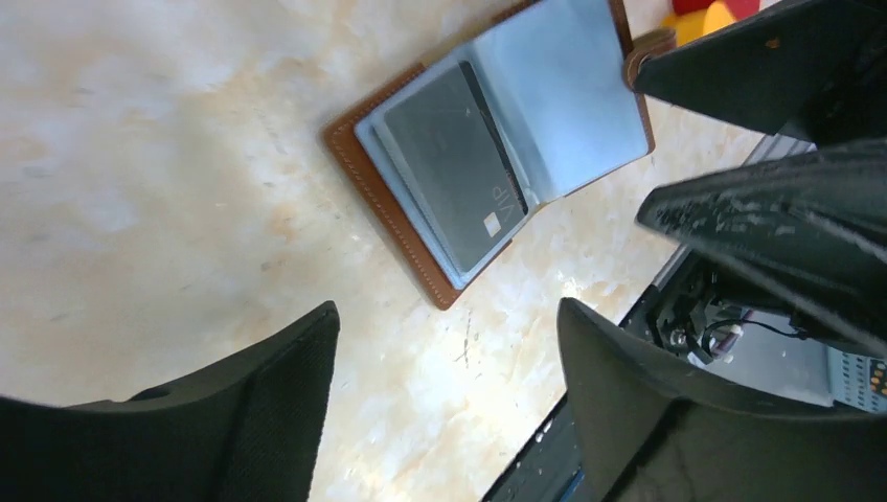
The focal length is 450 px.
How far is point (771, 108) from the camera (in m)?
0.176
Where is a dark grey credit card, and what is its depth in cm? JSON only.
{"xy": [441, 128], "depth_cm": 20.0}
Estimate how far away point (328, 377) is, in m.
0.135
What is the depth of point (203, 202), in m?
0.161
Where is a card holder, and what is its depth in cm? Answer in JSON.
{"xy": [340, 136], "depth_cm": 18.2}
